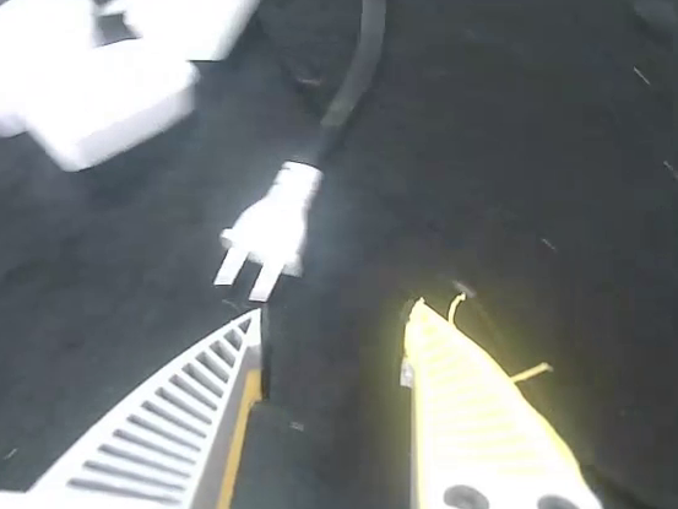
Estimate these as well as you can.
the surface at 325,283 to the surface at 479,448 dist (cm): 11.4
less depth (the surface at 341,459 vs the surface at 372,169): surface at 341,459
closer to viewer the surface at 325,283 vs the surface at 479,448: surface at 479,448
